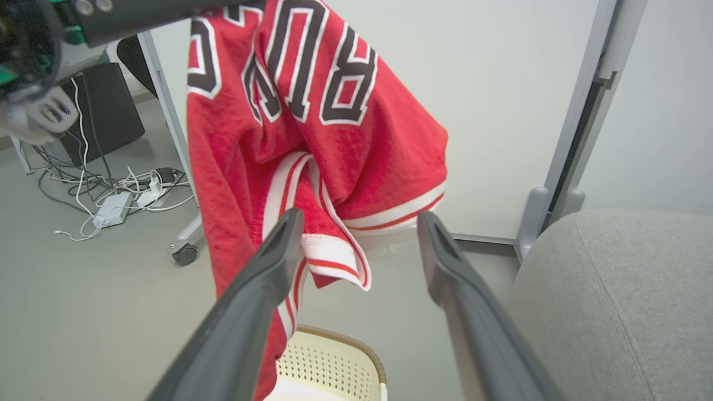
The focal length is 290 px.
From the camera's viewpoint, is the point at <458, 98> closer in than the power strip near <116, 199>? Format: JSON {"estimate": true}
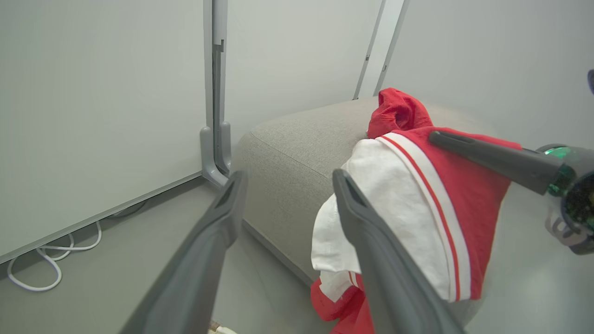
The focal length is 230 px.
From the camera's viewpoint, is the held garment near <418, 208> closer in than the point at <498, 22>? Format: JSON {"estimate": true}
